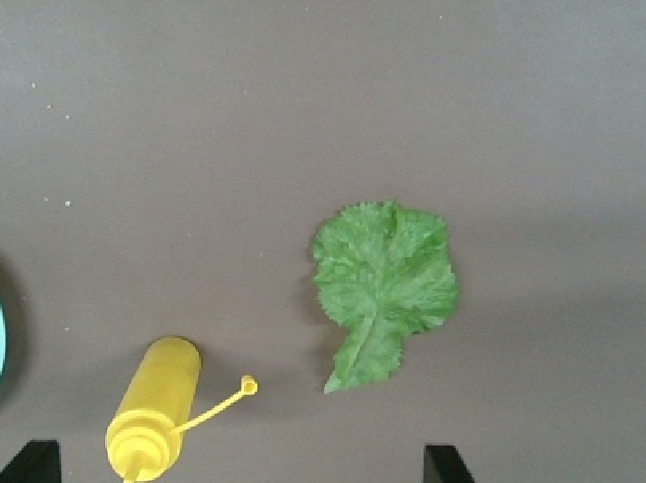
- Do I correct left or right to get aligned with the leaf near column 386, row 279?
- right
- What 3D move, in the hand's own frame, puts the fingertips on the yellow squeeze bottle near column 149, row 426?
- 7.4 cm left, 8.4 cm down, 20.9 cm forward
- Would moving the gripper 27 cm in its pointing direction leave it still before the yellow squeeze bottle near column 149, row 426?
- nope
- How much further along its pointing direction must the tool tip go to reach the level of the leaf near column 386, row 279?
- 33.5 cm
